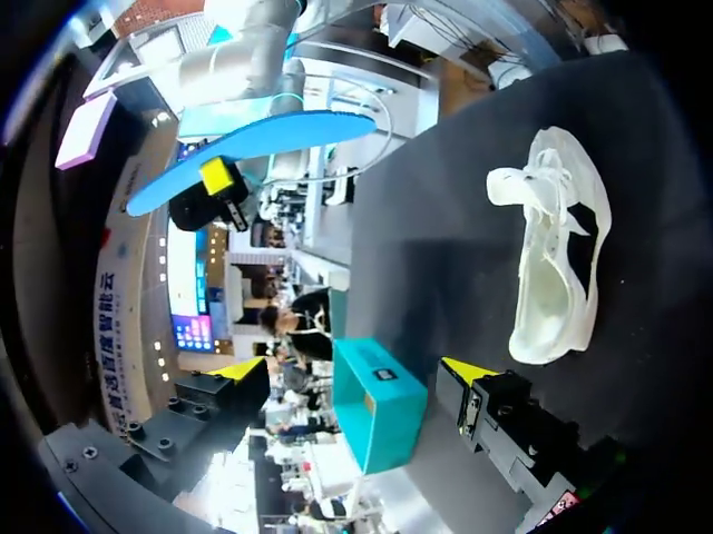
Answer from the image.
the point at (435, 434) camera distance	439 millimeters
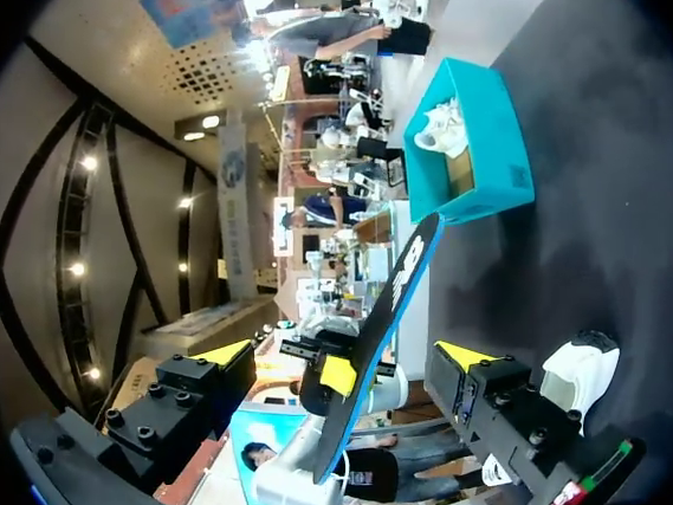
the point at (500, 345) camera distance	435 millimeters
